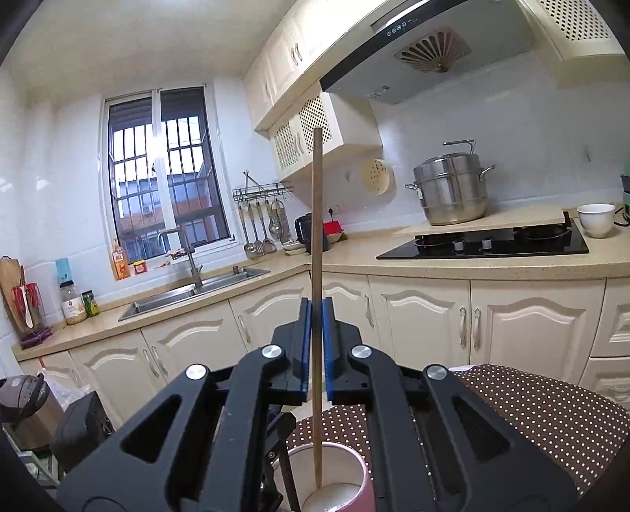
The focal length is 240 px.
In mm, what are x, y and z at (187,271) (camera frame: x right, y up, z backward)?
(-811, -181, -1336)

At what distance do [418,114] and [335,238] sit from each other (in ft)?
3.17

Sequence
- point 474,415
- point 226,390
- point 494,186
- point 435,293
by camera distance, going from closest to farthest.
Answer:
point 474,415, point 226,390, point 435,293, point 494,186

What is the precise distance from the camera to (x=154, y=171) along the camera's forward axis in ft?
4.31

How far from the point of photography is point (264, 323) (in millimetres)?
1045

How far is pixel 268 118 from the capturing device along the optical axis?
4.850 feet

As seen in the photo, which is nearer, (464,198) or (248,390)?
(248,390)

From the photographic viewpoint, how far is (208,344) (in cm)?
88.5

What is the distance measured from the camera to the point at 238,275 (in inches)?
50.92

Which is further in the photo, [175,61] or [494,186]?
[175,61]

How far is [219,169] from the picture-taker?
1.52 m

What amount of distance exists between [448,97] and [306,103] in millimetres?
796

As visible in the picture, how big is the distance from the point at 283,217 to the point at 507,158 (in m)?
1.45

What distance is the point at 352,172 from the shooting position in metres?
1.54

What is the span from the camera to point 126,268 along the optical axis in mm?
1120

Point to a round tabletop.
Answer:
(551, 410)

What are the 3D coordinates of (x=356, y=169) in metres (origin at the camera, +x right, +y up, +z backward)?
(0.246, 0.471, -1.504)

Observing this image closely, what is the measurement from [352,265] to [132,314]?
3.301ft
